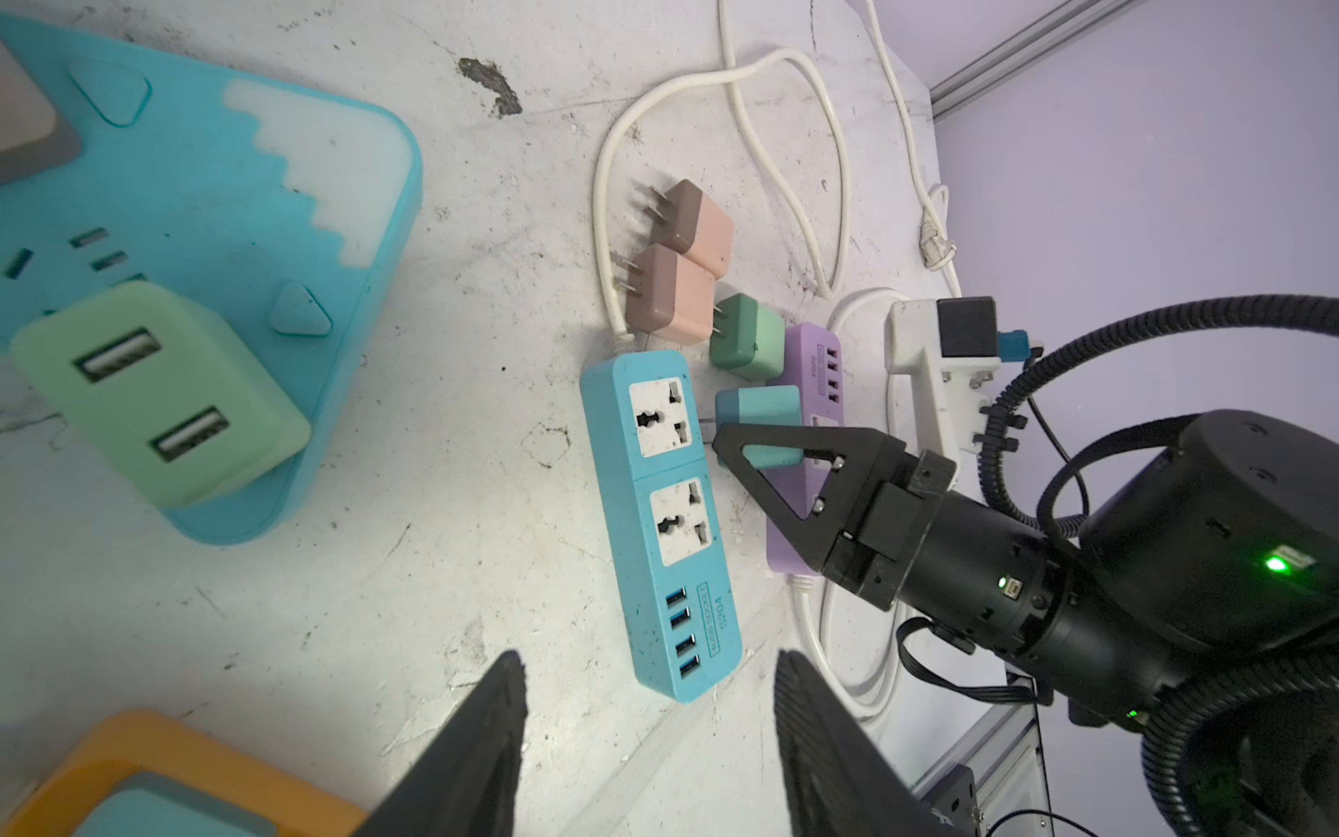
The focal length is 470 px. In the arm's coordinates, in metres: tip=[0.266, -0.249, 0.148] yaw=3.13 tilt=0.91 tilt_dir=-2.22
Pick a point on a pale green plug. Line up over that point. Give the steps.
Pale green plug: pixel (159, 391)
Going straight down, the gripper lands at: (460, 604)
Error right in the image: about -0.086 m
Error up in the image: about 0.054 m
Image right, in the arm's axes = (cos(yaw), sin(yaw)) = (cos(3.13), sin(3.13)) = (-1.000, 0.012)
Image up, in the arm's axes = (-sin(yaw), cos(yaw)) = (-0.012, -1.000)
Move = error right * image right + error up * image up = -0.086 * (-1.000, 0.012) + 0.054 * (-0.012, -1.000) = (0.085, -0.055) m
Goal = tip + move = (0.266, -0.249) + (0.085, -0.055) = (0.351, -0.304) m
Length of the move = sqrt(0.085^2 + (-0.055)^2) = 0.101 m
Lined up before moving (within 0.02 m)? 0.101 >= 0.02, so no
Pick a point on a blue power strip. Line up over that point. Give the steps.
Blue power strip: pixel (660, 522)
Going straight down, the gripper lands at: (460, 604)
Error right in the image: about 0.080 m
Error up in the image: about 0.031 m
Image right, in the arm's axes = (cos(yaw), sin(yaw)) = (cos(3.13), sin(3.13)) = (-1.000, 0.012)
Image up, in the arm's axes = (-sin(yaw), cos(yaw)) = (-0.012, -1.000)
Move = error right * image right + error up * image up = 0.080 * (-1.000, 0.012) + 0.031 * (-0.012, -1.000) = (-0.080, -0.030) m
Goal = tip + move = (0.266, -0.249) + (-0.080, -0.030) = (0.186, -0.279) m
Length of the move = sqrt((-0.080)^2 + (-0.030)^2) = 0.085 m
Lined up before moving (within 0.02 m)? 0.085 >= 0.02, so no
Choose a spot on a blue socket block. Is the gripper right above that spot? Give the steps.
Blue socket block: pixel (217, 182)
Going straight down, the gripper lands at: (460, 604)
Error right in the image: about -0.089 m
Error up in the image: about 0.119 m
Image right, in the arm's axes = (cos(yaw), sin(yaw)) = (cos(3.13), sin(3.13)) = (-1.000, 0.012)
Image up, in the arm's axes = (-sin(yaw), cos(yaw)) = (-0.012, -1.000)
Move = error right * image right + error up * image up = -0.089 * (-1.000, 0.012) + 0.119 * (-0.012, -1.000) = (0.088, -0.120) m
Goal = tip + move = (0.266, -0.249) + (0.088, -0.120) = (0.354, -0.369) m
Length of the move = sqrt(0.088^2 + (-0.120)^2) = 0.149 m
Lined up (within 0.02 m)? 0.149 >= 0.02, so no
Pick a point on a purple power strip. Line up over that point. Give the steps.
Purple power strip: pixel (814, 354)
Going straight down, the gripper lands at: (460, 604)
Error right in the image: about 0.213 m
Error up in the image: about 0.136 m
Image right, in the arm's axes = (cos(yaw), sin(yaw)) = (cos(3.13), sin(3.13)) = (-1.000, 0.012)
Image up, in the arm's axes = (-sin(yaw), cos(yaw)) = (-0.012, -1.000)
Move = error right * image right + error up * image up = 0.213 * (-1.000, 0.012) + 0.136 * (-0.012, -1.000) = (-0.215, -0.133) m
Goal = tip + move = (0.266, -0.249) + (-0.215, -0.133) = (0.051, -0.382) m
Length of the move = sqrt((-0.215)^2 + (-0.133)^2) = 0.253 m
Lined up before moving (within 0.02 m)? 0.253 >= 0.02, so no
